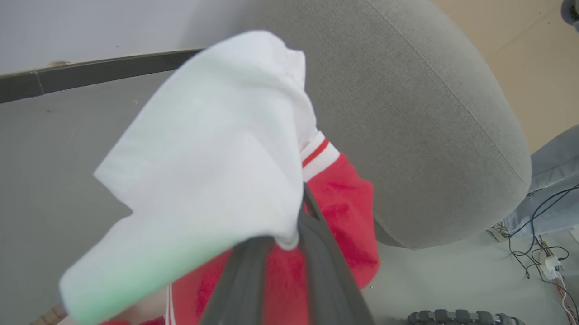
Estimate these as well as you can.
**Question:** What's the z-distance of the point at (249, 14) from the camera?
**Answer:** 15.1 in.

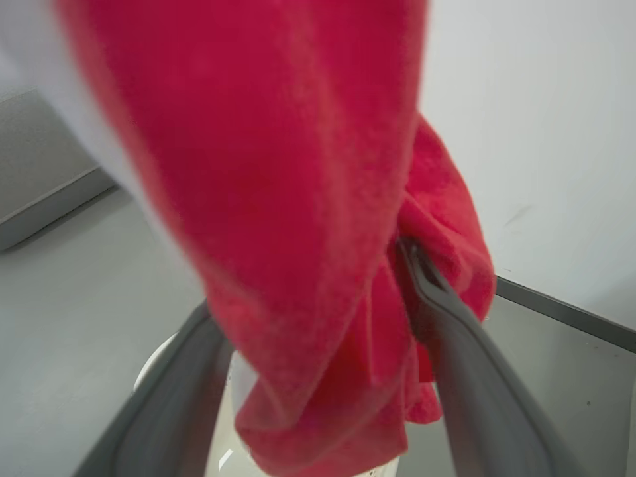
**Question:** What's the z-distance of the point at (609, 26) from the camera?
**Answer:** 12.0 in.

